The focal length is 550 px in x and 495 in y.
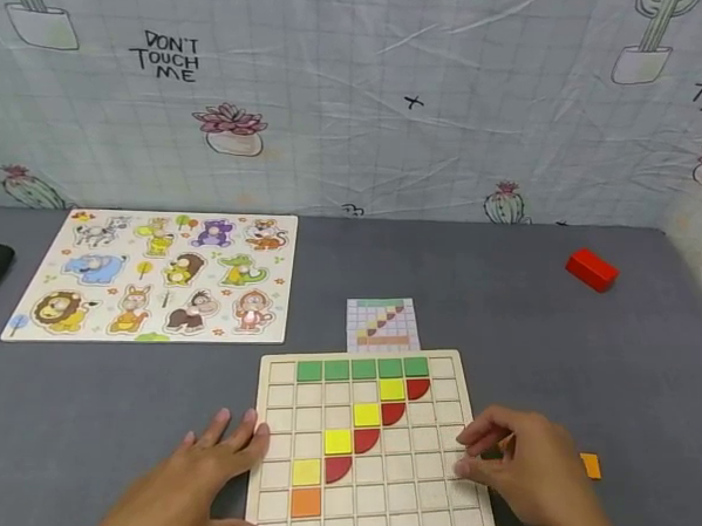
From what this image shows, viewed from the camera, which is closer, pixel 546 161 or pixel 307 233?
pixel 546 161

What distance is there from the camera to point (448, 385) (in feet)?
1.976

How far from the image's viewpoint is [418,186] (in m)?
0.742

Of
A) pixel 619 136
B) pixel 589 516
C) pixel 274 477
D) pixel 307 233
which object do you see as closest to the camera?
pixel 589 516

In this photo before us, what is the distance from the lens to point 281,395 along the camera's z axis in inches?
23.40

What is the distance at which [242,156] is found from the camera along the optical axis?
0.716 m

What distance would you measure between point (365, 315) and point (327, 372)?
97 mm

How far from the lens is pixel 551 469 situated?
423mm

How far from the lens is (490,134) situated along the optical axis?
67.3 cm

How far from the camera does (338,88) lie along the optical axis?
617mm

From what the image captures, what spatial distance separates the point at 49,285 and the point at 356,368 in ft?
1.259

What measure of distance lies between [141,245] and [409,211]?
35.9cm

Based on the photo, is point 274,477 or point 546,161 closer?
point 274,477

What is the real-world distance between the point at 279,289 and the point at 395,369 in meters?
0.184

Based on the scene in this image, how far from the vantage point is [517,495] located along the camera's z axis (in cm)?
42.7

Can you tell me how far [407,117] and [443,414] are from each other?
0.375 m

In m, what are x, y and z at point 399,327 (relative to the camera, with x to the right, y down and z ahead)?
(0.059, 0.086, 0.659)

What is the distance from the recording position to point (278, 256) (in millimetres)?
731

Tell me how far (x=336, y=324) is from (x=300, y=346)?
0.172 feet

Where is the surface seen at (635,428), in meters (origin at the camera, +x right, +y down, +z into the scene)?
(0.306, 0.197, 0.571)

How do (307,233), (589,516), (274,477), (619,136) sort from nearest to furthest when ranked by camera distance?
(589,516) → (274,477) → (619,136) → (307,233)

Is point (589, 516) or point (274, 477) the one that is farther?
point (274, 477)

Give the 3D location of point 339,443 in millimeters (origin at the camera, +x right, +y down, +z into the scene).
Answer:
(-10, 196, 553)
